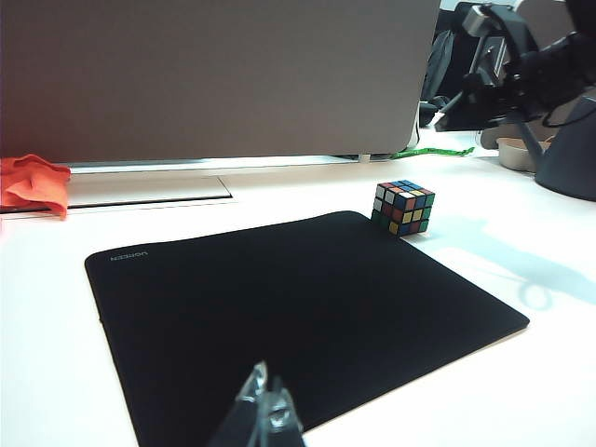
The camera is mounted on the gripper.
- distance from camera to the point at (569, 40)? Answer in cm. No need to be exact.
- 40 centimetres
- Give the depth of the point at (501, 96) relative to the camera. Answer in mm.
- 448 millimetres
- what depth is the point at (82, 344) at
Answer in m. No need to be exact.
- 0.33 metres
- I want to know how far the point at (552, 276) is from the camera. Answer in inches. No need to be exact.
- 20 inches
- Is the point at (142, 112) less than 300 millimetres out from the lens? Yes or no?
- No
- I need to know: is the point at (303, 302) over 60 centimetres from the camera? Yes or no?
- No
